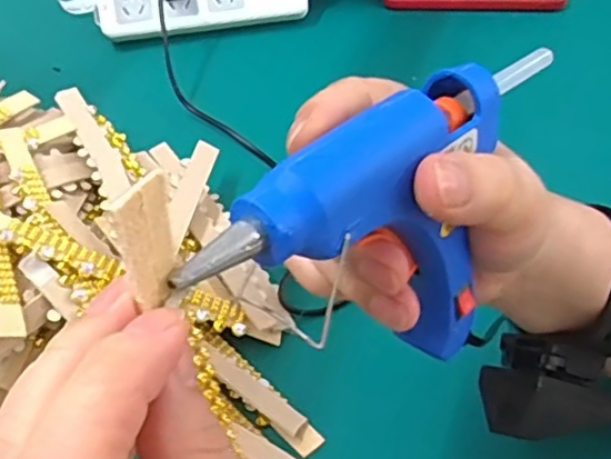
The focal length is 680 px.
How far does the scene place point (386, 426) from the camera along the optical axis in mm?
379

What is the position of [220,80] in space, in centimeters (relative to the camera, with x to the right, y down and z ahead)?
(-7.8, -13.6, 62.1)

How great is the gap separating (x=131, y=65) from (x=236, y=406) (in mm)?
377

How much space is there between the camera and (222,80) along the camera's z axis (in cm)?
62.1

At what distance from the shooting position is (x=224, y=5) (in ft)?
2.019

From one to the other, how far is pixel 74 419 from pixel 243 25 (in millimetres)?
553

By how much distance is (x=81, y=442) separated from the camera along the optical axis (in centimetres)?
11.2

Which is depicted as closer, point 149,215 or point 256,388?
point 149,215

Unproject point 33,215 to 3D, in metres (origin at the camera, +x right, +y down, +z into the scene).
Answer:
(-0.166, -0.009, 0.414)

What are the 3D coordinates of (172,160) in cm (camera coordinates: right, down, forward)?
(-10.3, -5.3, 52.5)

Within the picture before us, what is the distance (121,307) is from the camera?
5.66 inches

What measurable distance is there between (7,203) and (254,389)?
0.192m

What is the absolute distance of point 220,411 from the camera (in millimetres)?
392

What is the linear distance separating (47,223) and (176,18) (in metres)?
0.276

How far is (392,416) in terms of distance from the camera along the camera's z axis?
0.381m

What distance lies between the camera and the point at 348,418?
382 mm

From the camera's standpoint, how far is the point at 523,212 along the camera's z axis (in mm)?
213

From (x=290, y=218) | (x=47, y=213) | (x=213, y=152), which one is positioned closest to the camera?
(x=290, y=218)

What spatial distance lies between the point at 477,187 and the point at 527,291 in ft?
0.332

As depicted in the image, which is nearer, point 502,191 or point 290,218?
point 290,218

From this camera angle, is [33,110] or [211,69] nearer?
[33,110]

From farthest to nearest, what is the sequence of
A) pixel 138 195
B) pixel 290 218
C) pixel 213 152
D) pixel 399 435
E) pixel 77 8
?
pixel 77 8 > pixel 213 152 > pixel 399 435 > pixel 290 218 > pixel 138 195
